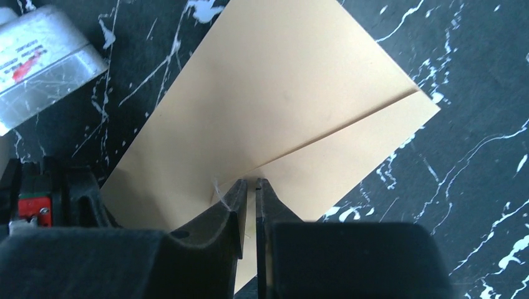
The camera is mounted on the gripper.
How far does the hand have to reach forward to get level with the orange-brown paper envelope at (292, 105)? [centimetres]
Looks like 2.1 cm.
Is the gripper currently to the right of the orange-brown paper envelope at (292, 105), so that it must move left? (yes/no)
no
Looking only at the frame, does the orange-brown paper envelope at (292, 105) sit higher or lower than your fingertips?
In the frame, the orange-brown paper envelope at (292, 105) appears higher than the fingertips.
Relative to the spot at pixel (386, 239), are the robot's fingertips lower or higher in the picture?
In the picture, the robot's fingertips appear higher than the spot at pixel (386, 239).
